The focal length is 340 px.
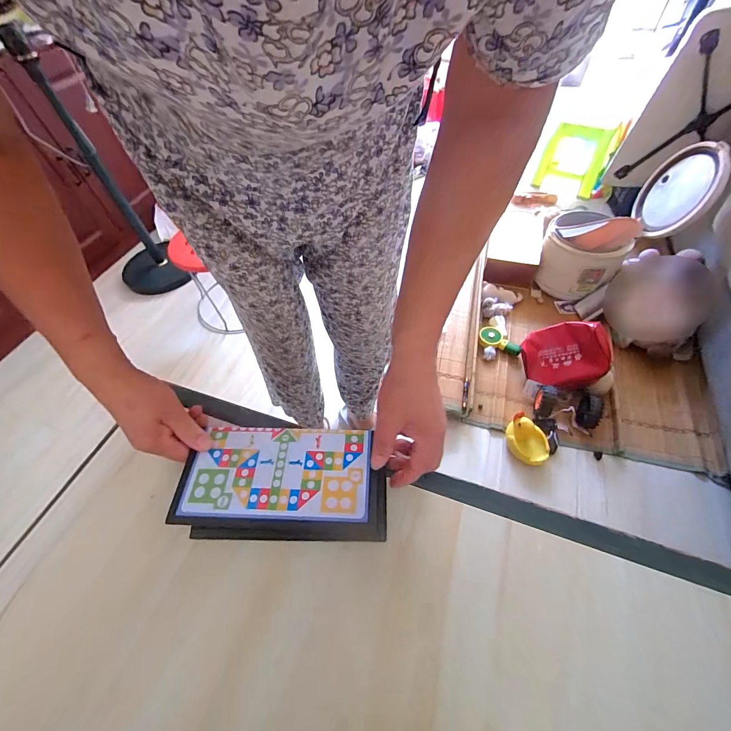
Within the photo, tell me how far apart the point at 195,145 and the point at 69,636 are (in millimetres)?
468

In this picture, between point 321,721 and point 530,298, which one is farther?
point 530,298

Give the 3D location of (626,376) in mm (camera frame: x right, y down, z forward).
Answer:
(894, 37, 1168)

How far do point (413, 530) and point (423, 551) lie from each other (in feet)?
0.066

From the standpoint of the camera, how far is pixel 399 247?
575mm

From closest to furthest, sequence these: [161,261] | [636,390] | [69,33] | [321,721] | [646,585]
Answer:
[69,33] < [321,721] < [646,585] < [636,390] < [161,261]

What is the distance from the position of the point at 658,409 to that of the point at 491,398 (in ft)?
1.612

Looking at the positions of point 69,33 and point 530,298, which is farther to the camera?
point 530,298

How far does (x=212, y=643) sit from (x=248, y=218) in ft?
1.452

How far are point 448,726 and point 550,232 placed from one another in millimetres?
1348

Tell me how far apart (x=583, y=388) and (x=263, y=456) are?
39.61 inches

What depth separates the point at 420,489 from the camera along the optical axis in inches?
14.03

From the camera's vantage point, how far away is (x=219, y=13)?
0.130 meters

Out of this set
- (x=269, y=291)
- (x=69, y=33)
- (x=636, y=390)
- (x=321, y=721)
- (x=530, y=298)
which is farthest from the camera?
(x=530, y=298)

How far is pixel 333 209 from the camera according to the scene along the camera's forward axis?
1.439 feet

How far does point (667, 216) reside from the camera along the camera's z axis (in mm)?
1075

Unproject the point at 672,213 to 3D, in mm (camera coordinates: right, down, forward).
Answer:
(955, -472, 1059)

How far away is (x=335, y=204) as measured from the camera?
1.410 ft

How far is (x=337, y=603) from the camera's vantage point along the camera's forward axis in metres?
0.309

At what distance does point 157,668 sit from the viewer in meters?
0.296

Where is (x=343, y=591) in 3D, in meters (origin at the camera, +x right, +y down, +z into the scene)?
(-0.021, 0.208, 0.315)

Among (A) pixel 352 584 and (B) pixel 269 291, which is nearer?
(A) pixel 352 584

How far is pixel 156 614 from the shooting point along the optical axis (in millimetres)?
318
